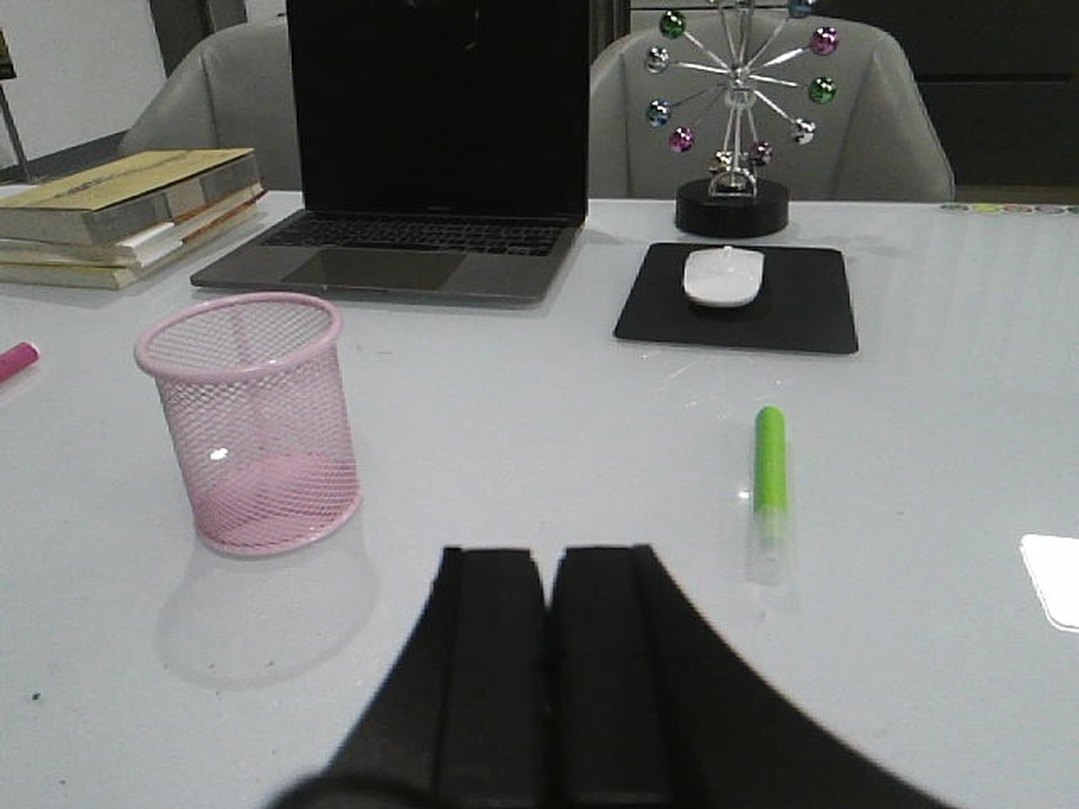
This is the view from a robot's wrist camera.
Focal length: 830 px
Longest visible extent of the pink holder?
0.126 meters
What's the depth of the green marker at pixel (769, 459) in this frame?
0.418 meters
